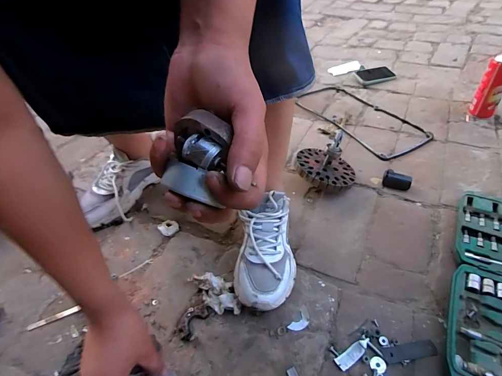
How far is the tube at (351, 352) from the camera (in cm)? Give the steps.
Edges: (337, 365), (369, 339)
Physical size ≈ 6.1 cm
Size in the image = √((369 - 337)² + (365 - 339)²) = 41 px
Focal length ≈ 300 px
Depth = focal length × physical size / size in the image = 300 × 6.1 / 41 = 44.6 cm
